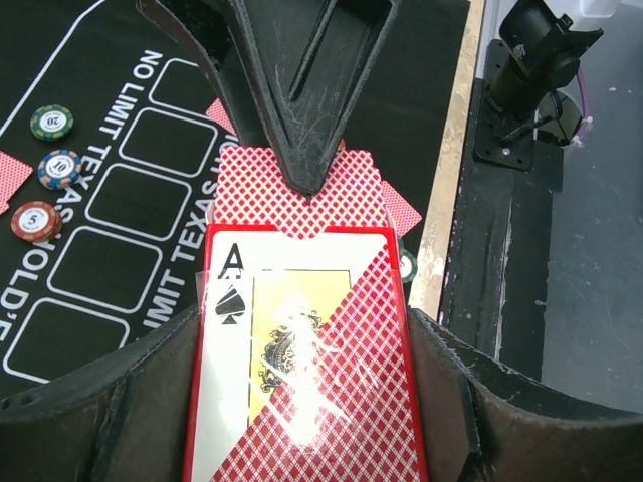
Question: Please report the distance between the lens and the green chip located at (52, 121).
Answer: 460 millimeters.

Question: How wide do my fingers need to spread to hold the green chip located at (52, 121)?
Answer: 45 millimeters.

